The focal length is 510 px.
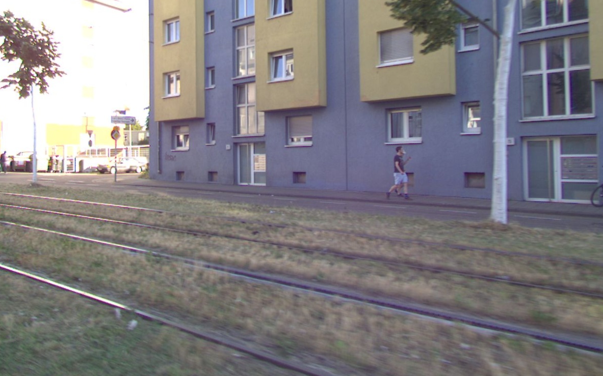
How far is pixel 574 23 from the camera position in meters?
16.3

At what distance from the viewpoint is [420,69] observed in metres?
18.1

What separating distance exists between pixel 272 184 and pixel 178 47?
894cm

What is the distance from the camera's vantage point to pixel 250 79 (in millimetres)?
23408

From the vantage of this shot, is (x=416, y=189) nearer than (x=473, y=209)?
No

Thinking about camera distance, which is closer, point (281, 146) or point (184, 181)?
point (281, 146)

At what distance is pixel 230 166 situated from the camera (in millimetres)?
24367

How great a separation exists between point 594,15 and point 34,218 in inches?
613

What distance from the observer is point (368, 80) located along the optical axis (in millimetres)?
19269

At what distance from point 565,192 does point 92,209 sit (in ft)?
45.8

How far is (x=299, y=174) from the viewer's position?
72.3ft

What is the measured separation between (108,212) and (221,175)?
551 inches

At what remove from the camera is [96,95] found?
4557cm

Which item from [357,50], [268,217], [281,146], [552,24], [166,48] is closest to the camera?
[268,217]

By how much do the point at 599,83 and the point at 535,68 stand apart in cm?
197

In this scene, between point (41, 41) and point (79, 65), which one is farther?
point (79, 65)

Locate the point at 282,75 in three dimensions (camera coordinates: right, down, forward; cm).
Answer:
(-86, -484, 2223)

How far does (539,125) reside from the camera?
16.8 meters

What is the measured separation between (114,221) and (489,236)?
671cm

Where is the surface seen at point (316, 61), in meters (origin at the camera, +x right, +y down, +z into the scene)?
(0.60, -4.99, 20.56)

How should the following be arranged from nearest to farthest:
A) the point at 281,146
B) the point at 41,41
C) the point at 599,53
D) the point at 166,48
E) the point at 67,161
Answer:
the point at 599,53, the point at 41,41, the point at 281,146, the point at 166,48, the point at 67,161

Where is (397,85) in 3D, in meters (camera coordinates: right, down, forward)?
(3.41, -3.62, 18.65)

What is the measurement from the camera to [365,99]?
19401 mm
